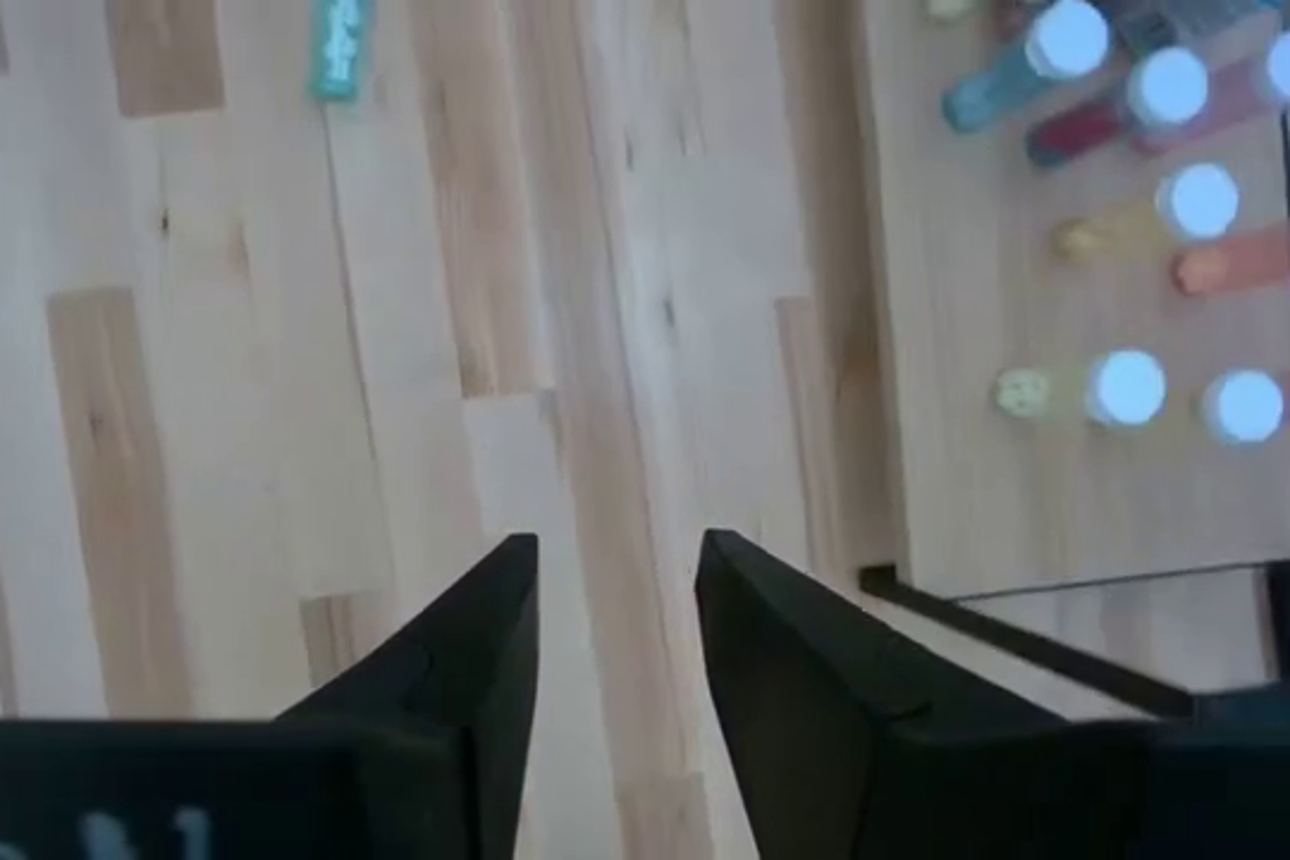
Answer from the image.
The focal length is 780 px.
Quick one: depth of the cap at (1198,192) (m)? -> Approx. 0.282 meters
Measure the width of the cap at (1198,192) from the image. (Unit: m) -> Approx. 0.030 meters
In the actual world, the cap at (1198,192) is how far from the small bottle at (1162,99) (m)? -> Approx. 0.037 meters
Could you estimate how far the small bottle at (1162,99) is from the camera (m)? -> Approx. 0.279 meters
